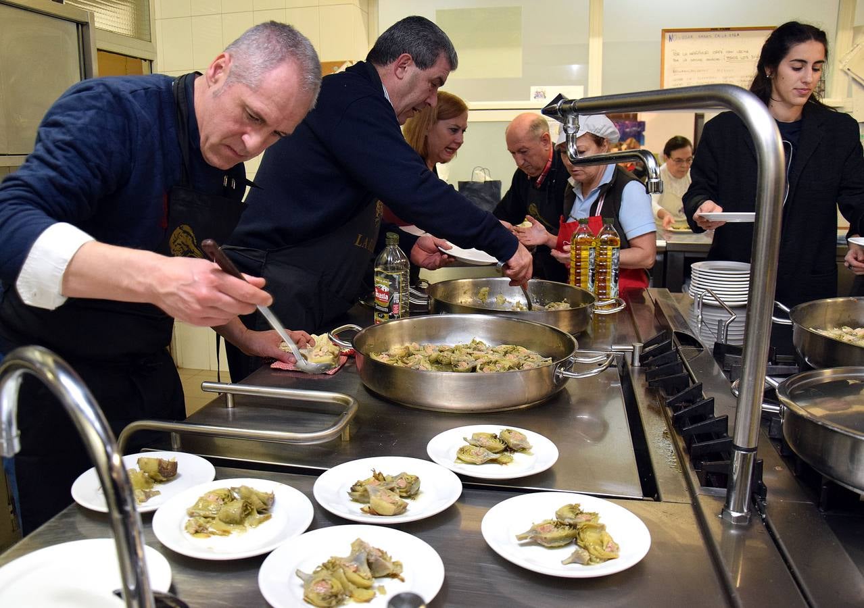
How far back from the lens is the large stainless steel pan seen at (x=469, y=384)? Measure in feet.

6.4

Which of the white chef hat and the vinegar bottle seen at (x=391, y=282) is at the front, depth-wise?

vinegar bottle

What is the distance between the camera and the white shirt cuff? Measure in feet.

5.4

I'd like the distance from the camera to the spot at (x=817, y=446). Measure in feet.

5.0

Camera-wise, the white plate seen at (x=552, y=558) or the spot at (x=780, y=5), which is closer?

white plate seen at (x=552, y=558)

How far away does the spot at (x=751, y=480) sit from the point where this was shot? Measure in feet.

5.2

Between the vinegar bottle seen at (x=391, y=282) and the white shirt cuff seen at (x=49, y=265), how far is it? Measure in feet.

3.4

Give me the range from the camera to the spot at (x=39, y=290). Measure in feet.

5.5

